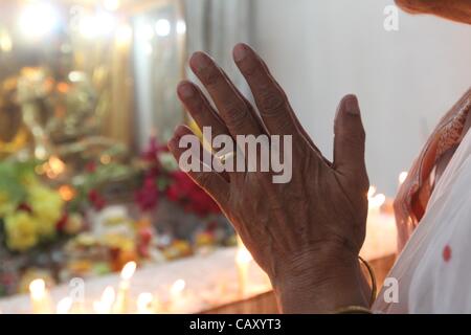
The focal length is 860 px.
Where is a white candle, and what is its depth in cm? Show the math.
Location: (125, 288)
Opposite edges: (119, 313), (130, 262)
Size in pixels = sqrt((130 - 119)^2 + (313 - 262)^2) = 52 px
Real size: about 5.5 cm
Depth = focal length * real size / size in pixels = 860 * 5.5 / 52 = 91.0 cm
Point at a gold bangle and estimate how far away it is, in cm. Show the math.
Location: (373, 280)
Opposite edges: (359, 255), (374, 302)
Size in pixels = sqrt((374 - 359)^2 + (302 - 255)^2) = 49 px
Real size: about 3.5 cm
Depth = focal length * real size / size in pixels = 860 * 3.5 / 49 = 61.4 cm
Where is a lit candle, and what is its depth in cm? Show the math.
Location: (243, 267)
Opposite edges: (239, 237), (243, 296)
Size in pixels = sqrt((243 - 239)^2 + (296 - 237)^2) = 59 px
Real size: about 6.8 cm
Depth = focal length * real size / size in pixels = 860 * 6.8 / 59 = 99.1 cm
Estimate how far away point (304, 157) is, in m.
0.587
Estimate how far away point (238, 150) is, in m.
0.593
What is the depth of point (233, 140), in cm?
59.3
